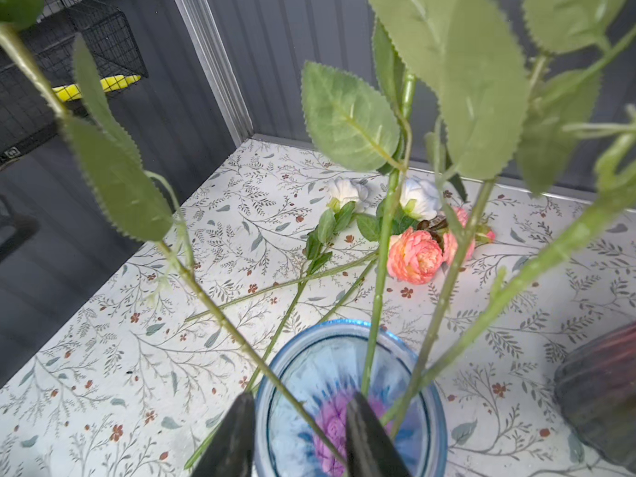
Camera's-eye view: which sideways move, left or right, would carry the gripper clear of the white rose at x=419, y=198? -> Left
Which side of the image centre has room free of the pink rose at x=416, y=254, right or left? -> Left
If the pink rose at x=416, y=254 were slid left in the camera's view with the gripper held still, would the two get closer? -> Yes
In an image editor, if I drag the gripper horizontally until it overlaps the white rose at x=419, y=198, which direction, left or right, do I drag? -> Right
